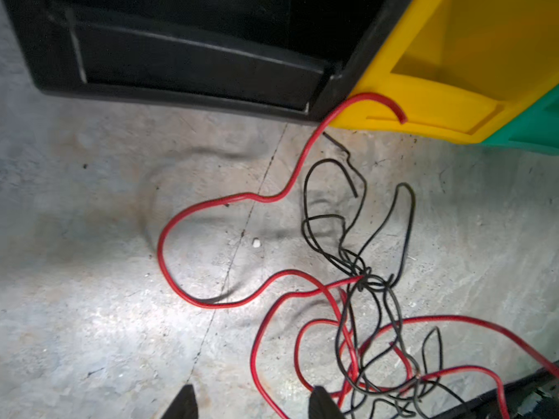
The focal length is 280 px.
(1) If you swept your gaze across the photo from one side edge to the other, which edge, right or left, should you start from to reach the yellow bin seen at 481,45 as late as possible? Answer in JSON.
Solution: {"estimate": "left"}
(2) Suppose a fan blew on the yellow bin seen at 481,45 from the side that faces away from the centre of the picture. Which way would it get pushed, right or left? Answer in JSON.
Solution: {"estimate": "left"}
